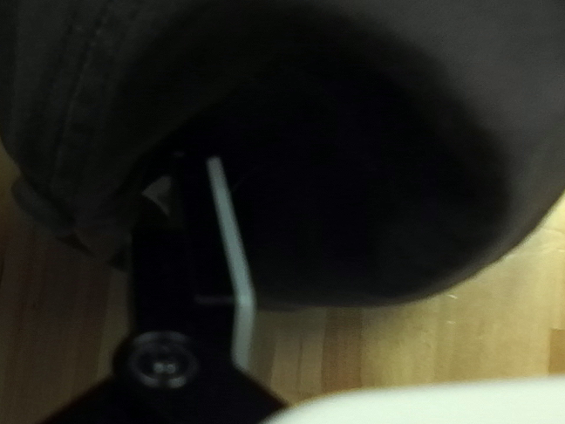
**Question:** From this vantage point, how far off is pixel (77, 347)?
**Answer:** Its depth is about 37.5 cm.

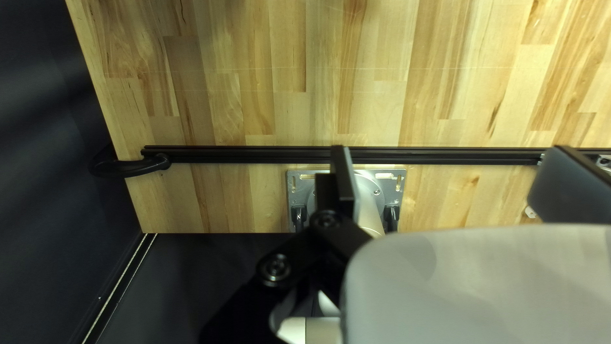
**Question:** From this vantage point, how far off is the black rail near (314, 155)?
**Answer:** Its depth is about 50.6 cm.

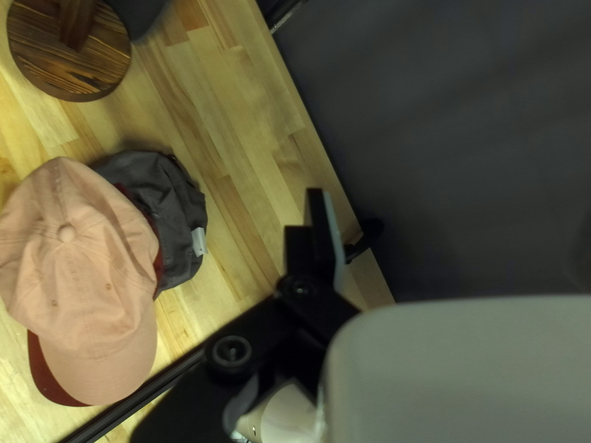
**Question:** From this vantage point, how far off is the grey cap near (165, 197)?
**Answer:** Its depth is about 55.5 cm.

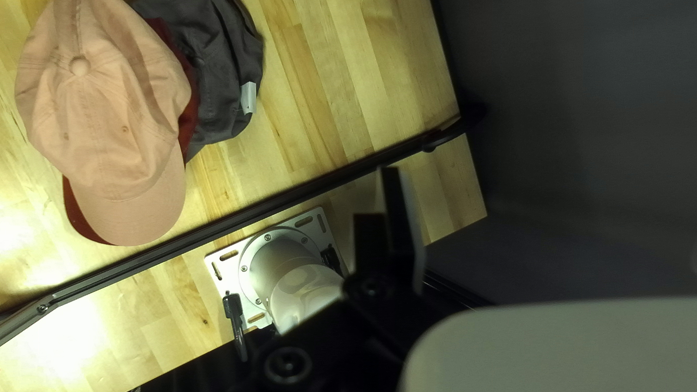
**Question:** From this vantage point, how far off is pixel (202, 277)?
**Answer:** Its depth is about 72.4 cm.

